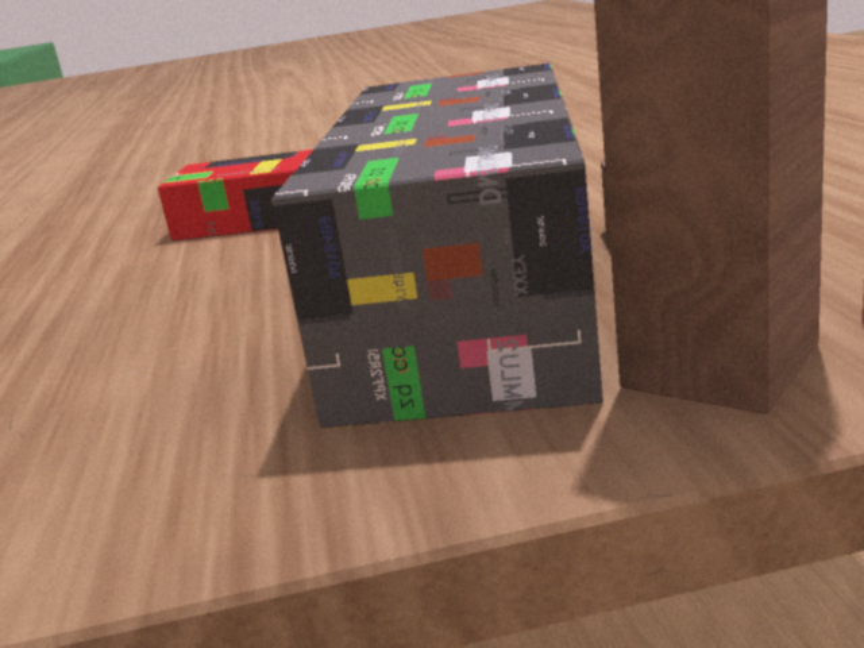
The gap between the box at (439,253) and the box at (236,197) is 5.9 centimeters.
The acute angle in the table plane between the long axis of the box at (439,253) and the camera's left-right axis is 86°.
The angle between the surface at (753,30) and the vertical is 0°.
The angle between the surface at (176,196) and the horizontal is 90°.
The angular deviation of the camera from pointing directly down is 67°.
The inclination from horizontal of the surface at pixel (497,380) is 90°.
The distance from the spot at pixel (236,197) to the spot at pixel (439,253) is 25.8 centimeters.
